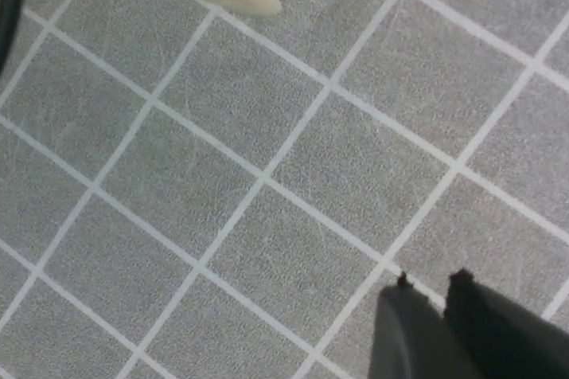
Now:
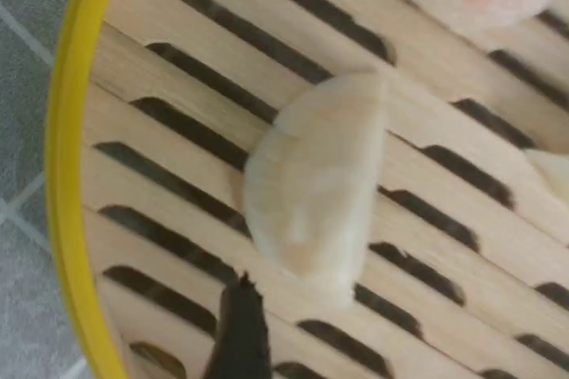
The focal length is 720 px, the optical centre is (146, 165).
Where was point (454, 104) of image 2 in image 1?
out of view
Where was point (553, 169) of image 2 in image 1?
out of view
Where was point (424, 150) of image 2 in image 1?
out of view
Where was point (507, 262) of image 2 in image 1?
out of view
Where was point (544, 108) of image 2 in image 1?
out of view
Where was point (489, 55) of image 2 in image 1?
out of view
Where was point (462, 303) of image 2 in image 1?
out of view
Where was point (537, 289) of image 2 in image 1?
out of view
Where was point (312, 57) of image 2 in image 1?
out of view
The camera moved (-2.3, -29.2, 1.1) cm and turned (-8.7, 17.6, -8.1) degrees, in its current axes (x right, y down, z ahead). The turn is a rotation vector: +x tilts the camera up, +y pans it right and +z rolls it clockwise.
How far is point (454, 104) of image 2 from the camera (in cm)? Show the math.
Match in image 1: out of view, so can't triangulate
Estimated depth ≈ 18.6 cm
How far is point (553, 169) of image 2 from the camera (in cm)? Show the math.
Match in image 1: out of view, so can't triangulate
Estimated depth ≈ 18.7 cm
